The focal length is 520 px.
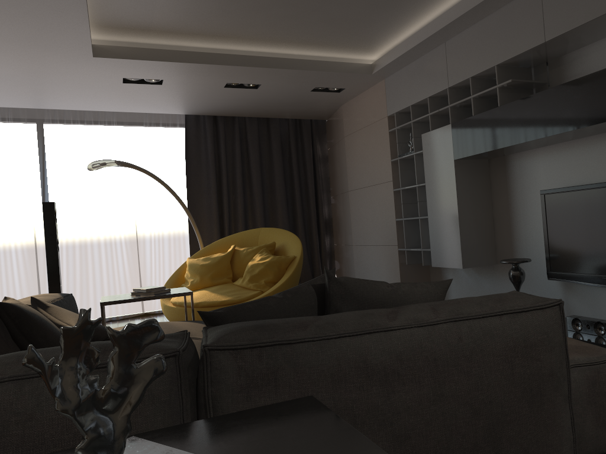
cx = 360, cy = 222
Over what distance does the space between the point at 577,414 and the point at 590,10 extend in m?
2.49

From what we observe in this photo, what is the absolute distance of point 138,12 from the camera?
395 cm

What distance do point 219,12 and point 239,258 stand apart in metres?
2.35

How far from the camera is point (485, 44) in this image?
4.10m

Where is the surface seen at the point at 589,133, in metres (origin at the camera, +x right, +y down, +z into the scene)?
(1.57, -0.61, 3.58)

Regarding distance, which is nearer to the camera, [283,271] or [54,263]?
[54,263]

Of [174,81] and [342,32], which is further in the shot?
[174,81]

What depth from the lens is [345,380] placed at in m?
1.33

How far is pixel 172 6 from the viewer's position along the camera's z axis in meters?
3.89

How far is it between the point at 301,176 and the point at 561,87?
4.60 m

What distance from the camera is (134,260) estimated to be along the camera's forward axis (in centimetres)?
659

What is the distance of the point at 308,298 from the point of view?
170cm

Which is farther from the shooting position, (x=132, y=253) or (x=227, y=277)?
(x=132, y=253)

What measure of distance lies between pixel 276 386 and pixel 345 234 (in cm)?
571

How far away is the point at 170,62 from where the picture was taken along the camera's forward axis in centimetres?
458

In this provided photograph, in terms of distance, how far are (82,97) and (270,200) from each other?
266 centimetres

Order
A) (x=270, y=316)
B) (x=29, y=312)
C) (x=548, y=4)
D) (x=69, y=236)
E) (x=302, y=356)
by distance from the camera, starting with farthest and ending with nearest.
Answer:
1. (x=69, y=236)
2. (x=548, y=4)
3. (x=29, y=312)
4. (x=270, y=316)
5. (x=302, y=356)

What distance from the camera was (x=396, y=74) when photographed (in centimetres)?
538

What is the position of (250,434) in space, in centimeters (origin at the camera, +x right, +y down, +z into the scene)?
(-21, 40, 99)

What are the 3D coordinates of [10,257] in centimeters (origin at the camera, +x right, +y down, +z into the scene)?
(-400, 41, 596)

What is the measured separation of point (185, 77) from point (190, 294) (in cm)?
235

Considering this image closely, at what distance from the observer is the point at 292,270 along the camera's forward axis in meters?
4.85

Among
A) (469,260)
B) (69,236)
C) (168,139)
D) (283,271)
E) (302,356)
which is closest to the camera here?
(302,356)
